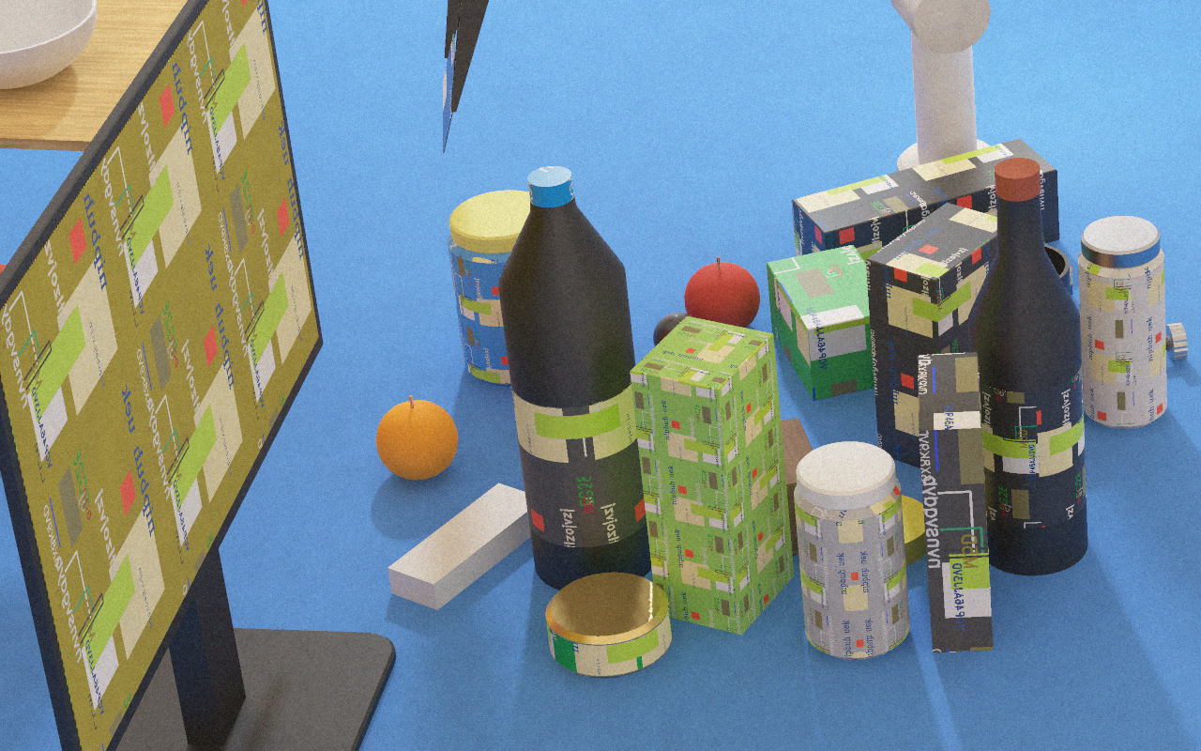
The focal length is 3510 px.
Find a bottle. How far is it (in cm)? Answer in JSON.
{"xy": [1029, 390], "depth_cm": 237.3}
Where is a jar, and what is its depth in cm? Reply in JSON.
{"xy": [851, 550], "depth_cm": 233.2}
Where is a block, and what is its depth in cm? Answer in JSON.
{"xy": [463, 548], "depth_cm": 251.1}
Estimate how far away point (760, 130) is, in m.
3.079
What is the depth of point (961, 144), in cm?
289.6
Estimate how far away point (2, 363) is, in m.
1.942
